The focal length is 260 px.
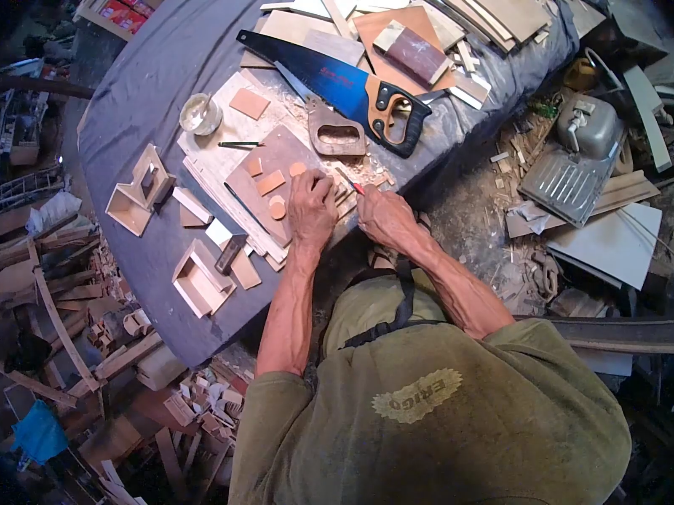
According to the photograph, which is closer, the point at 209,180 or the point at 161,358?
the point at 209,180

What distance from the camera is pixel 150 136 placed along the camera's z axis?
55.2cm

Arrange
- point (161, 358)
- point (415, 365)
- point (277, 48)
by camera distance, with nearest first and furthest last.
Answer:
1. point (415, 365)
2. point (277, 48)
3. point (161, 358)

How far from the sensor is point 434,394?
0.193 meters

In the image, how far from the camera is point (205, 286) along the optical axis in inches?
22.54

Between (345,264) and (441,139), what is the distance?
940 millimetres

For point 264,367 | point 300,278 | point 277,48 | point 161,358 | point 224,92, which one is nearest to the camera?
point 264,367

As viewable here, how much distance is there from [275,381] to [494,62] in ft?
2.514

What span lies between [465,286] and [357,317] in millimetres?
194

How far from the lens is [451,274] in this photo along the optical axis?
0.317 meters

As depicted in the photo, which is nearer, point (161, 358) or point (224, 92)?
point (224, 92)

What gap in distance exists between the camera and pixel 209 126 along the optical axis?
45.3 centimetres

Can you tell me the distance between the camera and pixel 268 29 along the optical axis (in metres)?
0.411

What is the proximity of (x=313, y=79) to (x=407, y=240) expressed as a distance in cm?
38.6

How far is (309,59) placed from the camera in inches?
16.76

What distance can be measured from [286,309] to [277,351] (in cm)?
6.3

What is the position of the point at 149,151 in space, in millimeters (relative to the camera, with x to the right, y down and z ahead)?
(-505, -270, 519)

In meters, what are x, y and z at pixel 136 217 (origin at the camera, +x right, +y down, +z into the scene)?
(-0.591, -0.101, 0.588)

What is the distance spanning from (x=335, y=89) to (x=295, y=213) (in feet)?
0.906

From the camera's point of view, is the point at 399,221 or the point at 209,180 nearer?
the point at 399,221

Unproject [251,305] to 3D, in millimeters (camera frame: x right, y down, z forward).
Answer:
(-199, 124, 569)

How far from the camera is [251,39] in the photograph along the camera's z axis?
0.433 metres

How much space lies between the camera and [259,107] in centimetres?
46.3
